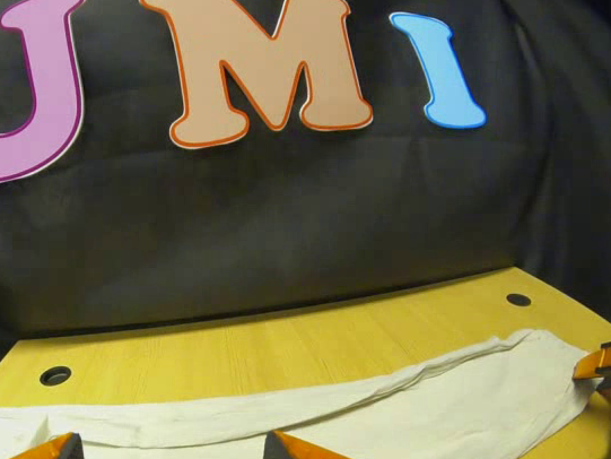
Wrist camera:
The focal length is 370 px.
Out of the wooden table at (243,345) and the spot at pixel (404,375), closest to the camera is the spot at pixel (404,375).
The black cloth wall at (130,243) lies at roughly 493 millimeters from the camera.
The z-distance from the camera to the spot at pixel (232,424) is 348 millimeters.
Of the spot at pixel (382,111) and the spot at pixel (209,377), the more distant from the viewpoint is the spot at pixel (382,111).
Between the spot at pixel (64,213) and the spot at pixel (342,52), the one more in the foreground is the spot at pixel (64,213).
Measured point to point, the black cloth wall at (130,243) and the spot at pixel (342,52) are 494 millimeters apart.
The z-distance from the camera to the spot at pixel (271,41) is 483 millimeters.
